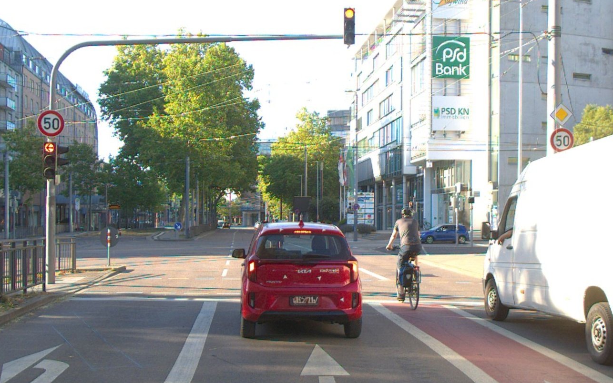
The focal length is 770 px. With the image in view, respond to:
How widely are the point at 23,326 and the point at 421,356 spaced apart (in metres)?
5.79

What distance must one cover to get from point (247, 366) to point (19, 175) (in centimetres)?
6395

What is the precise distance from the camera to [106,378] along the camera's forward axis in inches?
292

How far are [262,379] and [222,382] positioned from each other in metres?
0.41

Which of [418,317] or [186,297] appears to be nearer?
[418,317]

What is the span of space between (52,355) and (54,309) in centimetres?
441

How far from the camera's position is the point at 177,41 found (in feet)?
59.6

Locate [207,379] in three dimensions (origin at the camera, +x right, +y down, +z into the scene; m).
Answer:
(-0.96, 1.73, 7.38)

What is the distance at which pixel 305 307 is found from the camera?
9.80 m

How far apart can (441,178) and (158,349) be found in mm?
69590

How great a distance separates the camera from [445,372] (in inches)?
304

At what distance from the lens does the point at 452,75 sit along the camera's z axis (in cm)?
7170

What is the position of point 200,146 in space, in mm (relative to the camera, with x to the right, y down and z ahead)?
(-9137, -3665, 66952)

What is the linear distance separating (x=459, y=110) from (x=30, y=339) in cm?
6496

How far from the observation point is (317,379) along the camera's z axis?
7.37 meters

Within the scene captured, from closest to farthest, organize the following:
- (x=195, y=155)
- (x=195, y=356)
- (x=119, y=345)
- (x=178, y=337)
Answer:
(x=195, y=356)
(x=119, y=345)
(x=178, y=337)
(x=195, y=155)

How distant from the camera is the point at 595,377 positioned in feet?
25.3

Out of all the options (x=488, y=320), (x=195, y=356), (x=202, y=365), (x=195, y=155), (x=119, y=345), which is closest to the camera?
(x=202, y=365)

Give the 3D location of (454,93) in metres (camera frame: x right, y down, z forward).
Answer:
(13.81, -8.79, 72.01)

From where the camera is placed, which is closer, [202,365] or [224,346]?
[202,365]

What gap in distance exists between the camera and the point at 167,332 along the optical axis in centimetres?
1041

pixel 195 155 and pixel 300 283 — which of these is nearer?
pixel 300 283

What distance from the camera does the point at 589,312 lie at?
30.1 ft
